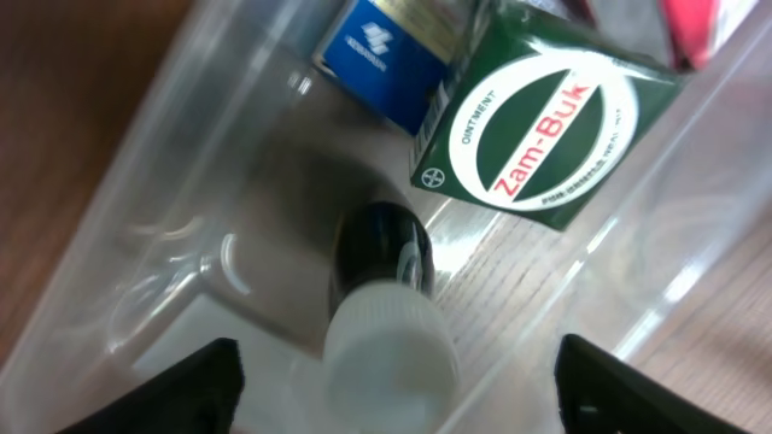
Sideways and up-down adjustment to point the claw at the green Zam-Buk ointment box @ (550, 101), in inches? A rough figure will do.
The offset is 2 inches to the right and 2 inches up.

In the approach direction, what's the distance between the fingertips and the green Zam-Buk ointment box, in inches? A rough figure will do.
Looks like 2 inches.

